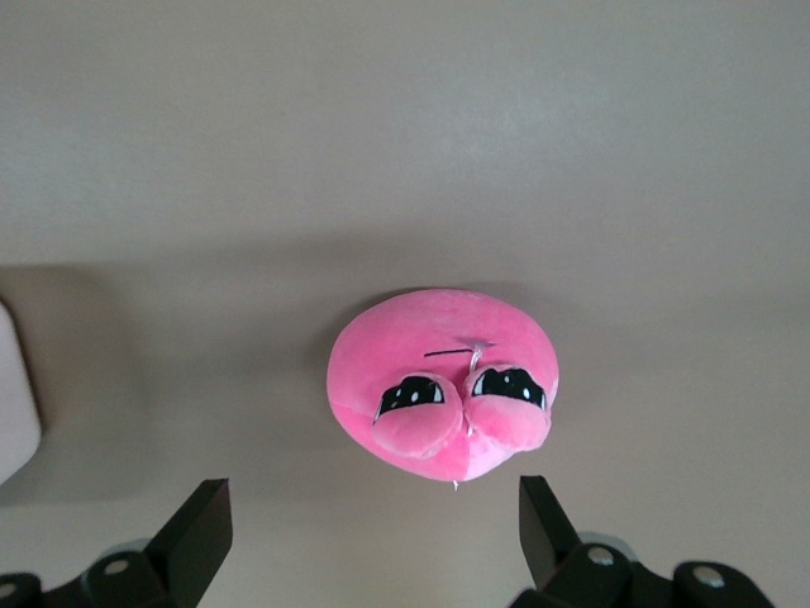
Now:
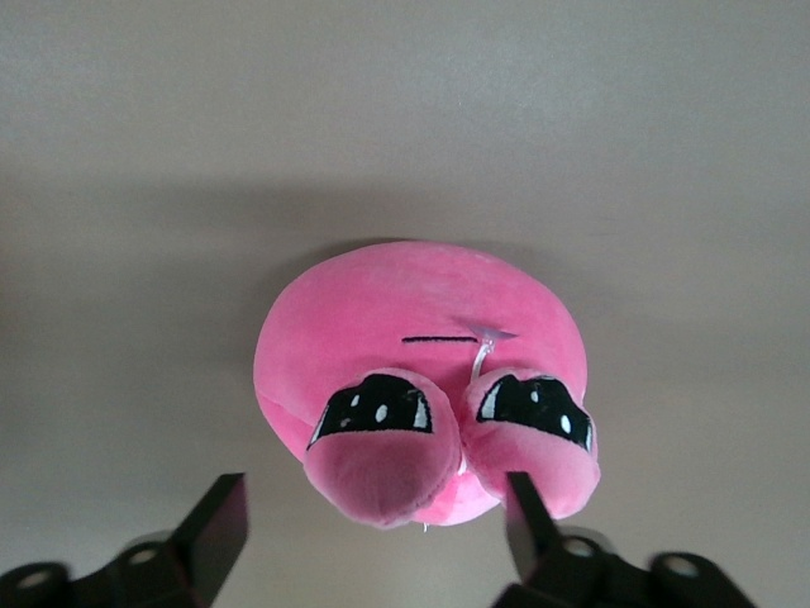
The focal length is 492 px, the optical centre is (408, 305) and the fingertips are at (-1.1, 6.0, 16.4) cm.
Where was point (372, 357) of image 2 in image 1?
[406, 368]
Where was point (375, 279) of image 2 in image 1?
[402, 318]
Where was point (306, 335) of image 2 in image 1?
[362, 359]
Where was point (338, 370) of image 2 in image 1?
[385, 378]
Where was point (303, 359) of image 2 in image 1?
[361, 375]
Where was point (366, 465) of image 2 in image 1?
[409, 423]
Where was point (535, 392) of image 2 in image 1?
[507, 376]
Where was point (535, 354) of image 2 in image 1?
[512, 355]
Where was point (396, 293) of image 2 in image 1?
[417, 326]
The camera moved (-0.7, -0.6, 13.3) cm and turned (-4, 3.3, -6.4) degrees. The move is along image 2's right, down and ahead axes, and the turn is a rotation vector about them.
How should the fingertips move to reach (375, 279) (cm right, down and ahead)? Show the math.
In image 1: (402, 318)
Lens distortion: small
Without the rotation = (402, 318) rotated by (4, -3.3, 6.4) degrees = (374, 281)
Parallax in y = 281 - 279 = 2 px, too small to triangulate
Estimated depth: about 24.2 cm
Right of the camera = (x - centre x) * depth / focal length = (375 - 408) * 24.2 / 492 = -1.6 cm
Down from the camera = (y - centre y) * depth / focal length = (279 - 305) * 24.2 / 492 = -1.3 cm
From the fingertips = (right, down, depth) - fingertips = (-1.6, -1.3, 24.2) - (-1.1, 6.0, 16.4) = (-0.5, -7.3, 7.8) cm
Between the fingers? no
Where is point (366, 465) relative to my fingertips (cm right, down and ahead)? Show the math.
In image 1: (409, 423)
Lens distortion: small
Without the rotation = (409, 423) rotated by (4, -3.3, 6.4) degrees = (370, 385)
Parallax in y = 385 - 465 = -80 px
Pixels from centre = 385 - 305 = 80 px
Depth = (focal length * move down - pixels from centre * move ahead) / parallax = (492 * (-0.6) - 80 * 13.3) / (-80) = (-295.2 - 1064) / (-80) = -1359.2 / (-80) = 17.0 cm
Right of the camera = (x - centre x) * depth / focal length = (366 - 408) * 17.0 / 492 = -1.5 cm
Down from the camera = (y - centre y) * depth / focal length = (465 - 305) * 17.0 / 492 = 5.5 cm
From the fingertips = (right, down, depth) - fingertips = (-1.5, 5.5, 17.0) - (-1.1, 6.0, 16.4) = (-0.4, -0.5, 0.6) cm
Between the fingers? maybe
